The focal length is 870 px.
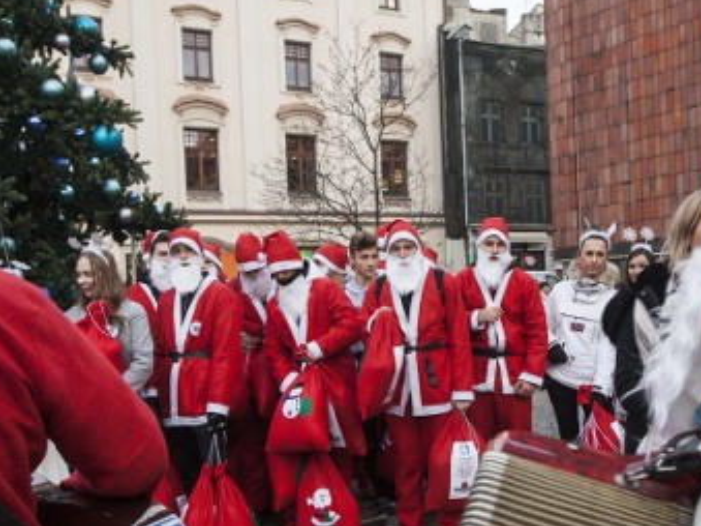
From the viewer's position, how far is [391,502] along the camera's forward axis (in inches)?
287

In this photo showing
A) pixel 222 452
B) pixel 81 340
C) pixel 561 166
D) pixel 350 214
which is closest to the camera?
pixel 81 340

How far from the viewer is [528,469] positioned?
125 centimetres

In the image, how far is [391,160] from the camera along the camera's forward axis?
37426 millimetres

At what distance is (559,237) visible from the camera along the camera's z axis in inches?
874

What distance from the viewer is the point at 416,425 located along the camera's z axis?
6094 mm

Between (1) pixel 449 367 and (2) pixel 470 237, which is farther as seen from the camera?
(2) pixel 470 237

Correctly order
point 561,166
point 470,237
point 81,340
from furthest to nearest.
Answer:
1. point 470,237
2. point 561,166
3. point 81,340

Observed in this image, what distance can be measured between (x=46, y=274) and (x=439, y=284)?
9.20 feet

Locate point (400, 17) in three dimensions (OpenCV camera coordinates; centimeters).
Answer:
(219, -1007, 3733)

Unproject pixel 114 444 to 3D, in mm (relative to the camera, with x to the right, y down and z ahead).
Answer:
(-473, 371, 1774)

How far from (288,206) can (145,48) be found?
7.25 m

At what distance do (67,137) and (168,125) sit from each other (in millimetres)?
26219

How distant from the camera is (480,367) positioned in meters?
6.34

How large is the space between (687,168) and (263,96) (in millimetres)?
18712

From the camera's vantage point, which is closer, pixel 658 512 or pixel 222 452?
pixel 658 512

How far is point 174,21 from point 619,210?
62.3ft

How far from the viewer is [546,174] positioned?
42.1 m

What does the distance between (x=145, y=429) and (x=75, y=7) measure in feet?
104

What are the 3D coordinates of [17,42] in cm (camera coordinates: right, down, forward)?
(-234, -153, 657)

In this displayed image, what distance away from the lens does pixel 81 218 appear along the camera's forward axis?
6.90 meters

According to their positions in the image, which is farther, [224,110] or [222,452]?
[224,110]

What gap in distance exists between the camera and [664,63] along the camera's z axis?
63.3 feet
